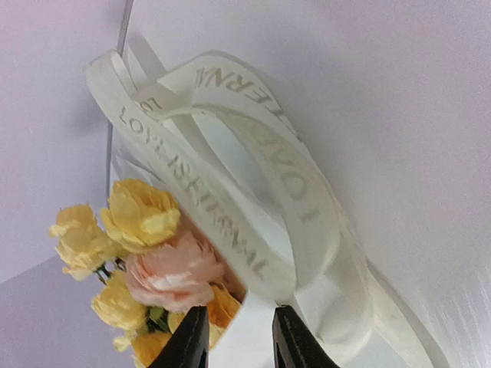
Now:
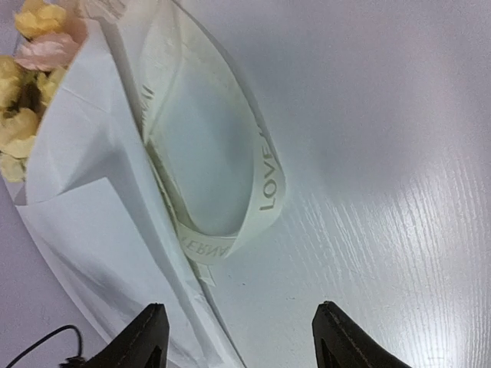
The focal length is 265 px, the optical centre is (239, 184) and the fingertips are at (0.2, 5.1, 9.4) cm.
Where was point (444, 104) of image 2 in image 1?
out of view
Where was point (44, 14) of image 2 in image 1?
[150, 226]
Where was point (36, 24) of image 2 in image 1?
[142, 241]
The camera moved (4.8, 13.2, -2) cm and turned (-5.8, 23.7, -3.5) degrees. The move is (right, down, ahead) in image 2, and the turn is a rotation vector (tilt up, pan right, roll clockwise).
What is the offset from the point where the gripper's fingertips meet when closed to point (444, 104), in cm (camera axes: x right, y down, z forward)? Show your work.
Match in image 1: out of view, so can't triangulate
Estimated depth ≈ 8.9 cm
Right of the camera ≈ 9.0 cm
Down from the camera ≈ -3.5 cm
Offset = (right, down, depth) - fingertips = (9.0, -3.5, 8.9) - (0.2, 5.1, 9.4) = (8.8, -8.6, -0.5) cm
If I closed now, would that point be between the fingertips? no
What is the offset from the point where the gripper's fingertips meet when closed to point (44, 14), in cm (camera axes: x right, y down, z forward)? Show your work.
Match in image 1: (150, 226)
Lens distortion: too large to triangulate
Estimated depth ≈ 13.5 cm
Right of the camera ≈ -15.1 cm
Down from the camera ≈ -13.2 cm
Offset = (right, down, depth) - fingertips = (-15.1, -13.2, 13.5) - (0.2, 5.1, 9.4) = (-15.3, -18.3, 4.1) cm
If I closed now, would that point be between the fingertips? no
